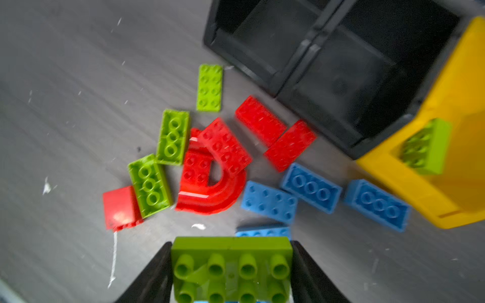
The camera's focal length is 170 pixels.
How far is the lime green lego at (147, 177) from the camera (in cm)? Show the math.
Actual span ~ 6.5 cm
Edges: (142, 158), (158, 211)
Apparent span = sqrt((158 - 142)**2 + (211 - 158)**2) = 55 px
Depth = focal length * actual span / apparent span = 170 * 6.5 / 55 = 20.1 cm
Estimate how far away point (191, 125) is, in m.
0.238
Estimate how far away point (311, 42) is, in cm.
17.1
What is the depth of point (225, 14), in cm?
21.3
